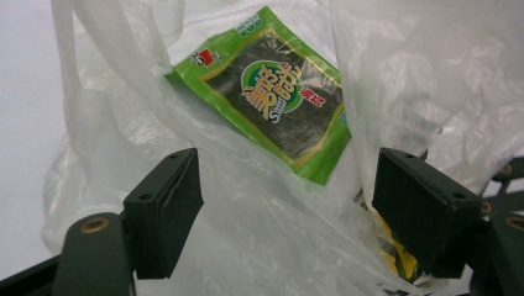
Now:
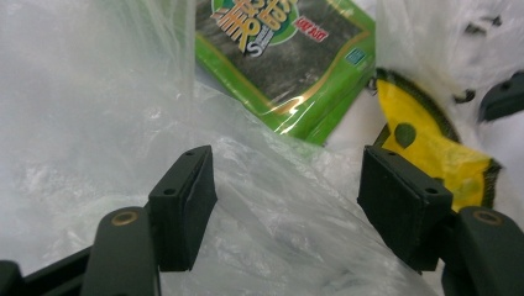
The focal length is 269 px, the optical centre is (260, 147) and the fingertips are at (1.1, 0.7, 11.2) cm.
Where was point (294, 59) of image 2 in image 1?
[303, 123]
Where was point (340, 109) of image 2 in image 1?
[336, 157]
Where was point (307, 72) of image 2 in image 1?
[312, 132]
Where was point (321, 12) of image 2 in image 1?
[319, 83]
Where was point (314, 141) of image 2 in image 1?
[319, 182]
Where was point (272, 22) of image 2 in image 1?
[284, 94]
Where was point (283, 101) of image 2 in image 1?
[298, 156]
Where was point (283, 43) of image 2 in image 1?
[294, 110]
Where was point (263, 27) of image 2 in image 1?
[279, 98]
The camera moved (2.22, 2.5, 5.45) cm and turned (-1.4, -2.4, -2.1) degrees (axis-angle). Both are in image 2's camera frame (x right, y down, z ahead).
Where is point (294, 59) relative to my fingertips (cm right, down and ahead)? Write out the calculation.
Same point in image 1: (303, 123)
Lens distortion: small
Without the rotation = (303, 123) rotated by (1.4, 2.4, 2.1) degrees = (316, 118)
Shift in y = 118 − 59 = 59 px
Pixels from centre = 118 − 147 = -29 px
Depth = (focal length × move down − pixels from centre × move ahead) ÷ shift = (269 × 2.5 − (-29) × 5.45) ÷ 59 = (672.5 − (-158.05)) ÷ 59 = 830.55 ÷ 59 = 14.1 cm
Right of the camera = (x − centre x) × depth ÷ focal length = (294 − 260) × 14.1 ÷ 269 = 1.8 cm
Down from the camera = (y − centre y) × depth ÷ focal length = (59 − 147) × 14.1 ÷ 269 = -4.6 cm
Offset = (right, down, depth) − fingertips = (1.8, -4.6, 14.1) − (1.1, 0.7, 11.2) = (0.7, -5.3, 2.9) cm
Between the fingers? no
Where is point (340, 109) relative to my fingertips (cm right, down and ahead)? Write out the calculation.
Same point in image 1: (336, 157)
Lens distortion: small
Without the rotation = (336, 157) rotated by (1.4, 2.4, 2.1) degrees = (348, 154)
Shift in y = 154 − 109 = 45 px
Pixels from centre = 154 − 147 = 7 px
Depth = (focal length × move down − pixels from centre × move ahead) ÷ shift = (269 × 2.5 − 7 × 5.45) ÷ 45 = (672.5 − 38.15) ÷ 45 = 634.35 ÷ 45 = 14.1 cm
Right of the camera = (x − centre x) × depth ÷ focal length = (340 − 260) × 14.1 ÷ 269 = 4.2 cm
Down from the camera = (y − centre y) × depth ÷ focal length = (109 − 147) × 14.1 ÷ 269 = -2.0 cm
Offset = (right, down, depth) − fingertips = (4.2, -2.0, 14.1) − (1.1, 0.7, 11.2) = (3.1, -2.7, 2.9) cm
Between the fingers? no
